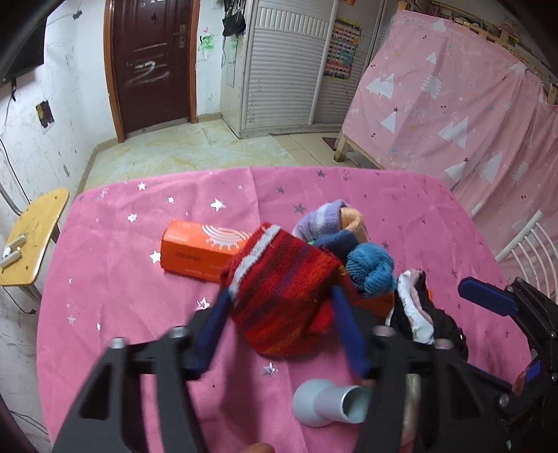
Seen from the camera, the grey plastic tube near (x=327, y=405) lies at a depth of 7.3 cm.
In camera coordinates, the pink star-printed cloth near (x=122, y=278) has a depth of 12.9 cm.
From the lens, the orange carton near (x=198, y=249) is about 13.4 cm away.
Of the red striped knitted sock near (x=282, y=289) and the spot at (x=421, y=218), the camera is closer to the red striped knitted sock near (x=282, y=289).
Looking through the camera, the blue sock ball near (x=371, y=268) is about 10.8 cm away.
